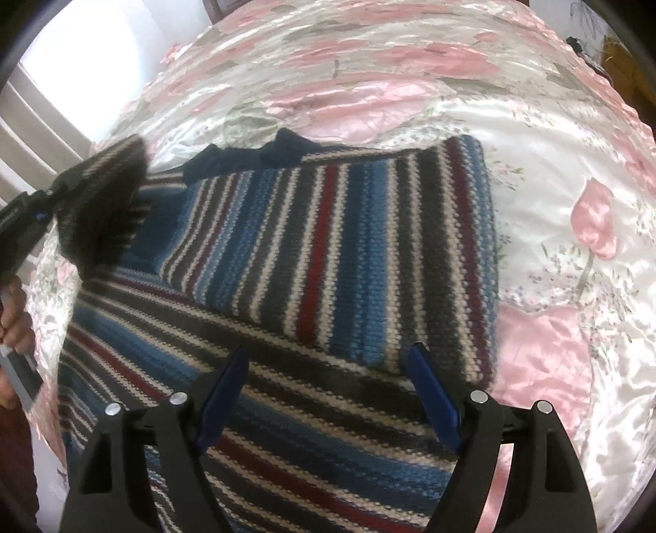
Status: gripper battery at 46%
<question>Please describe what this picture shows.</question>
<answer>A partly folded striped knitted garment lies on a shiny floral bedspread, with gripper jaws in the foreground and a hand holding a dark device at the left.</answer>
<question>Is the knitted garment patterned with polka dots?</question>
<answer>No, the knitted garment is patterned with stripes.</answer>
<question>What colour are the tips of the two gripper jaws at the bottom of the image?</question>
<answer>Dark blue</answer>
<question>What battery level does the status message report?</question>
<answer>46%</answer>
<question>Estimate the distance that separates the point at (x=296, y=141) and the striped knitted sweater located at (x=328, y=263). In mm, please. Digits only.</question>
<answer>154</answer>
